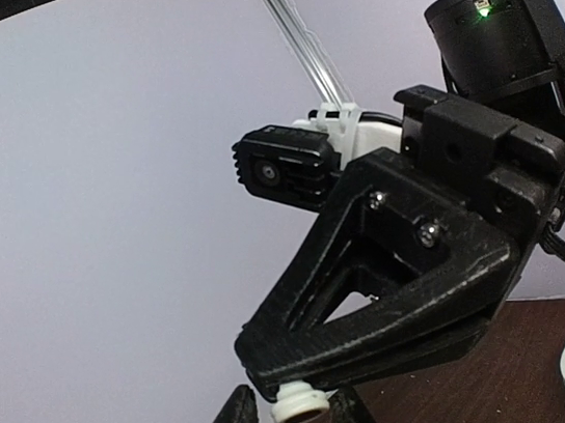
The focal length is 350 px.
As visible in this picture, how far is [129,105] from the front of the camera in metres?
0.557

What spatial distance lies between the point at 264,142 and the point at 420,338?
4.44 inches

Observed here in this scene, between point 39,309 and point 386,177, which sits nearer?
point 386,177

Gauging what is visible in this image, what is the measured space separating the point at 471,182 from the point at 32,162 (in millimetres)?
597

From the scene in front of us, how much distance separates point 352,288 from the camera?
13.0 centimetres

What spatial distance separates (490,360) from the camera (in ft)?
1.463

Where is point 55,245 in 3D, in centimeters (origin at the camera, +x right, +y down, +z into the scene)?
(-35.3, 5.0, 46.5)

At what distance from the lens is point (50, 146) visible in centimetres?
48.2

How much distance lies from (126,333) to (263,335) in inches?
19.38

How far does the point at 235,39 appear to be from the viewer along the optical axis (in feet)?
2.235

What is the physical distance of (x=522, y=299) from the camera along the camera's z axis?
0.568 meters

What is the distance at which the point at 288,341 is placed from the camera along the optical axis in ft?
0.283

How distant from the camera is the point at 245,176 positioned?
185mm

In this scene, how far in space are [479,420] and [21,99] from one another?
851mm

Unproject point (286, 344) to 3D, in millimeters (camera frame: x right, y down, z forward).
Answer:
(1, 34, 86)

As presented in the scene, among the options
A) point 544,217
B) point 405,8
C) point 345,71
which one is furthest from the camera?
point 345,71

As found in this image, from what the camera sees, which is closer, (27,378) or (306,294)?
(306,294)

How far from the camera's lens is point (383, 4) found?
0.565 metres

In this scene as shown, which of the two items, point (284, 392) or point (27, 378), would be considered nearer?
point (284, 392)

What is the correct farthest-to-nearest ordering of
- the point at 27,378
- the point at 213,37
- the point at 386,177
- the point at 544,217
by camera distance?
1. the point at 213,37
2. the point at 27,378
3. the point at 386,177
4. the point at 544,217

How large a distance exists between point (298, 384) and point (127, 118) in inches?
22.86

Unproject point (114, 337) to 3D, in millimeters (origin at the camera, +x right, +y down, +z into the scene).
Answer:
(-262, 195, 479)

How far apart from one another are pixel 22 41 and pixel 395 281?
2.305 feet
